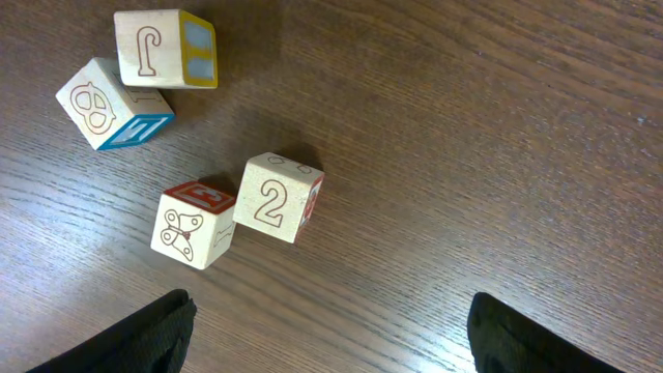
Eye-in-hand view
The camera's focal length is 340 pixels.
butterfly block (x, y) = [194, 225]
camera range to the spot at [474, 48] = 15 centimetres.
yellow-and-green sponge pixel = Yellow-and-green sponge not found.
